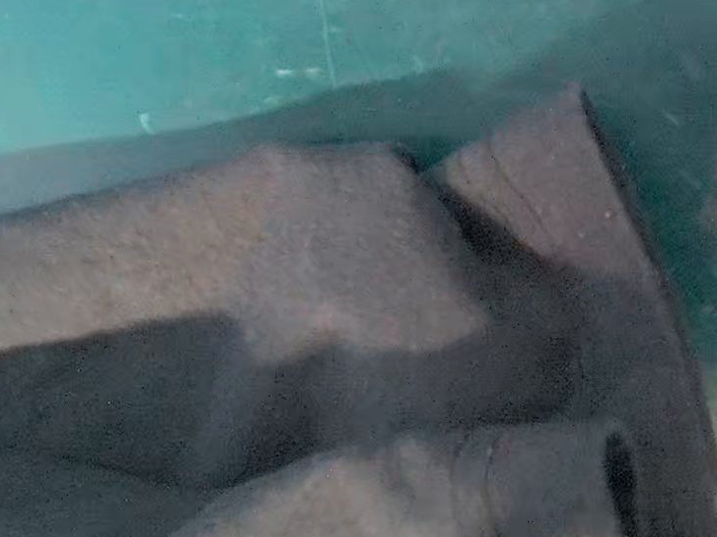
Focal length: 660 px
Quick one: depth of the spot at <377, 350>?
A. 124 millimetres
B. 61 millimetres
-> A
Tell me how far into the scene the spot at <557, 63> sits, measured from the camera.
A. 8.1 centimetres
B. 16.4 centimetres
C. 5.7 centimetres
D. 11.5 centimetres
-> D
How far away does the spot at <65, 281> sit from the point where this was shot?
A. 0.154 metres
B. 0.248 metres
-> A
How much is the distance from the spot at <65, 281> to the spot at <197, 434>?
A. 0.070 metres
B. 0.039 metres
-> B
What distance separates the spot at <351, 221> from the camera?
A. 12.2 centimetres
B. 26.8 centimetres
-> A
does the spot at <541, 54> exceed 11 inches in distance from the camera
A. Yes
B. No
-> B
